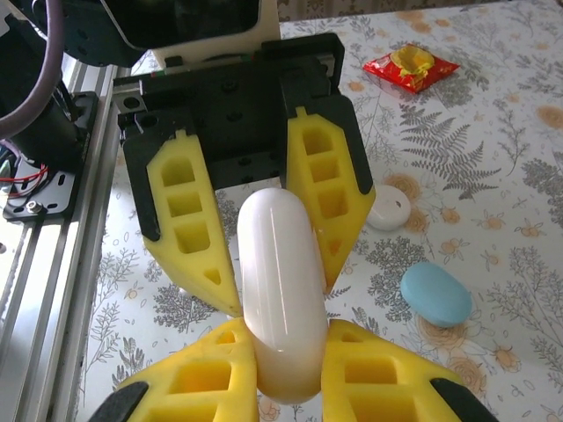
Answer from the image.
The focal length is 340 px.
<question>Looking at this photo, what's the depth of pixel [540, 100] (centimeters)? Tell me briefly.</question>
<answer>Depth: 44.8 centimeters.</answer>
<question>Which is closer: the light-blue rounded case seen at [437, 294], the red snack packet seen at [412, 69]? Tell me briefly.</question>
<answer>The light-blue rounded case sits closer.</answer>
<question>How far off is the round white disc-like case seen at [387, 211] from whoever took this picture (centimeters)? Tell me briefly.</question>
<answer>Approximately 33.7 centimeters.</answer>
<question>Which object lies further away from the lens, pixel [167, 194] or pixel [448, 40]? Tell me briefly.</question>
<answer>I'd go with pixel [448, 40].</answer>
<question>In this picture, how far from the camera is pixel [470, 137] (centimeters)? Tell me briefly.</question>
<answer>Estimated at 41.5 centimeters.</answer>
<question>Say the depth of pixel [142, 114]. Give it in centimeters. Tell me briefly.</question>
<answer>Roughly 12.7 centimeters.</answer>
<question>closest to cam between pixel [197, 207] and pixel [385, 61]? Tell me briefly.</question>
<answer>Pixel [197, 207] is the nearer one.</answer>
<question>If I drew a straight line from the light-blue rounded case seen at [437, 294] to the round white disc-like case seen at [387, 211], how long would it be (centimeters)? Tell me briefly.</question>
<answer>Somewhere around 9.1 centimeters.</answer>
